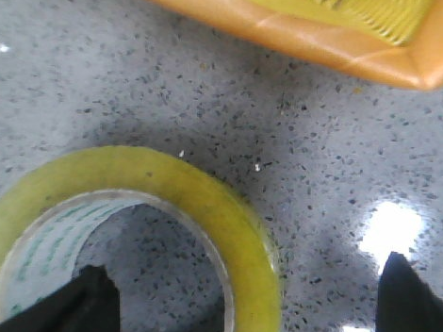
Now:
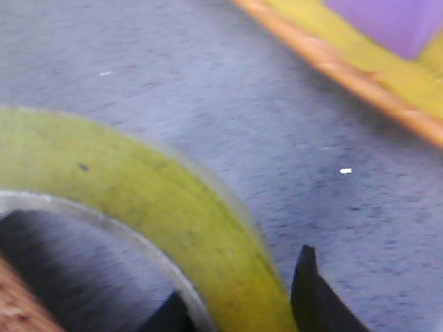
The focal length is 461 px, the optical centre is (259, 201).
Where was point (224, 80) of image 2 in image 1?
out of view
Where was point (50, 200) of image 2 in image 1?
moved
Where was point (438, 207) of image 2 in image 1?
[160, 79]
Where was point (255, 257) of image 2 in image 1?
moved
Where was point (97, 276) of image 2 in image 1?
out of view
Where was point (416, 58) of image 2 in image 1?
out of view
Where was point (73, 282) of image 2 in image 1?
out of view
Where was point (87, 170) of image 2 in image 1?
moved
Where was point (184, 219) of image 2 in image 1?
moved
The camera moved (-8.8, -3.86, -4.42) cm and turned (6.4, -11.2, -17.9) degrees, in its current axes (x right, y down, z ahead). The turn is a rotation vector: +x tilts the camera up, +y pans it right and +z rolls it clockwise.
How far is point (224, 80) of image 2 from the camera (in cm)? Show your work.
Same point in image 1: out of view, so can't triangulate
Depth by eye ≈ 30.7 cm
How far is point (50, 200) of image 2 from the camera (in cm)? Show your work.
Same point in image 1: it moved, so can't triangulate
Depth by eye ≈ 8.2 cm
